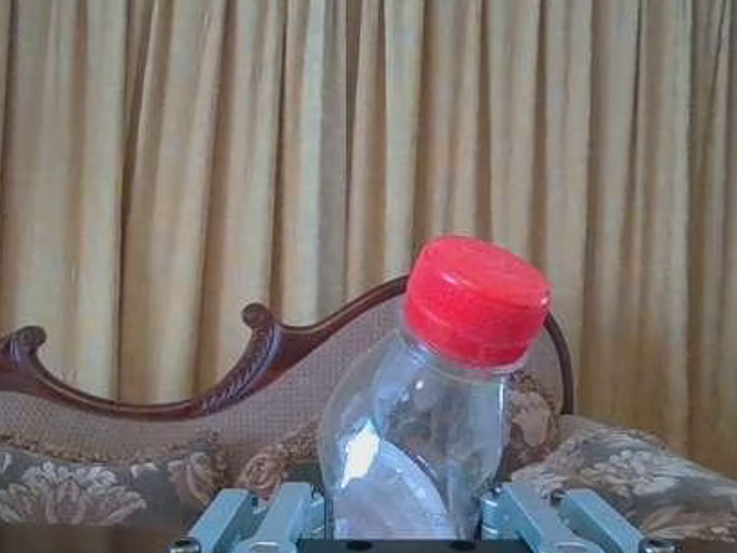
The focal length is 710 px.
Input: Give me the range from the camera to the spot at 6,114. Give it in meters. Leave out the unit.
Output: 2.26
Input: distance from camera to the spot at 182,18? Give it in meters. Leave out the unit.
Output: 2.32
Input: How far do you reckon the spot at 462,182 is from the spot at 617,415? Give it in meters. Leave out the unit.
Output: 0.95
